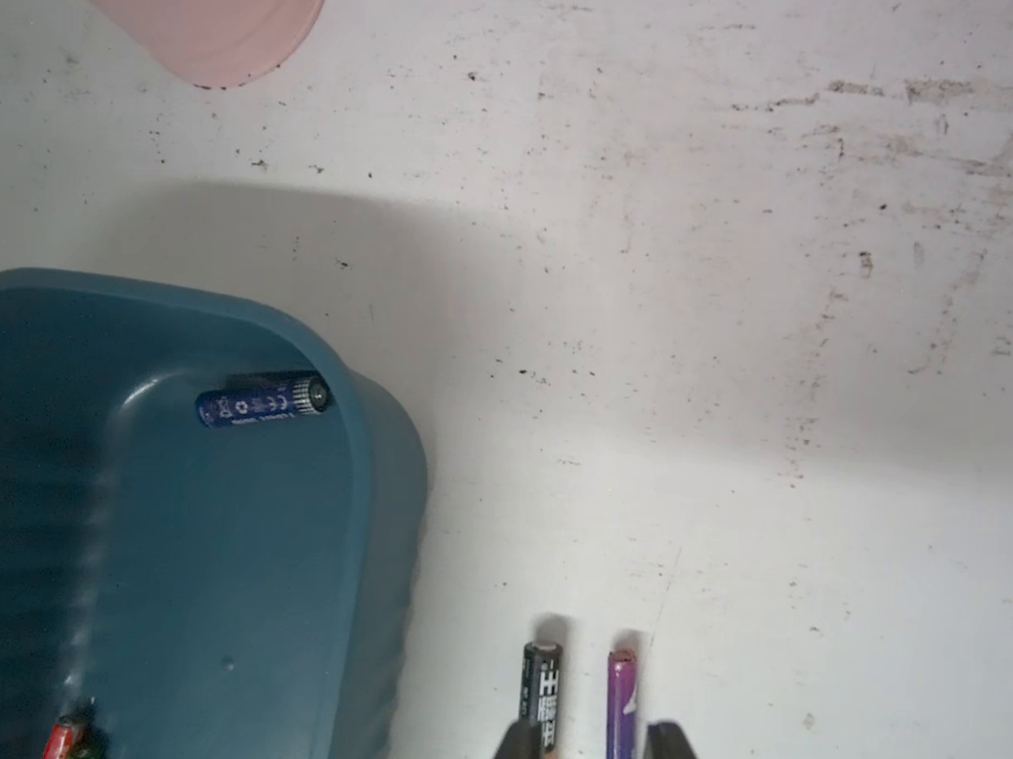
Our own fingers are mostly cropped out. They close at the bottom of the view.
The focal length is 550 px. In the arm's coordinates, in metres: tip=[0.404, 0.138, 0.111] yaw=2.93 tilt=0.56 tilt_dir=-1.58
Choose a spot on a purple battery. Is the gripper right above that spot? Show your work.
Purple battery: at (620, 719)
Spot straight below the gripper: (619, 617)
Error right in the picture ≈ 0.001 m
Error up in the picture ≈ -0.030 m
Picture right, in the arm's axes = (cos(yaw), sin(yaw)) = (cos(2.93), sin(2.93)) = (-0.978, 0.210)
Picture up, in the arm's axes = (-sin(yaw), cos(yaw)) = (-0.210, -0.978)
Move = error right × picture right + error up × picture up = 0.001 × (-0.978, 0.210) + (-0.030) × (-0.210, -0.978) = (0.005, 0.030) m
Target = tip + move = (0.404, 0.138) + (0.005, 0.030) = (0.409, 0.168) m
Distance to move = √(0.005² + 0.030²) = 0.030 m
Lined up (within 0.02 m)? 0.030 ≥ 0.02, so no
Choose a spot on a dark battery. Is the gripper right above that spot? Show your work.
Dark battery: at (542, 692)
Spot straight below the gripper: (619, 617)
Error right in the picture ≈ -0.025 m
Error up in the picture ≈ -0.022 m
Picture right, in the arm's axes = (cos(yaw), sin(yaw)) = (cos(2.93), sin(2.93)) = (-0.978, 0.210)
Picture up, in the arm's axes = (-sin(yaw), cos(yaw)) = (-0.210, -0.978)
Move = error right × picture right + error up × picture up = -0.025 × (-0.978, 0.210) + (-0.022) × (-0.210, -0.978) = (0.029, 0.016) m
Target = tip + move = (0.404, 0.138) + (0.029, 0.016) = (0.433, 0.154) m
Distance to move = √(0.029² + 0.016²) = 0.033 m
Lined up (within 0.02 m)? 0.033 ≥ 0.02, so no
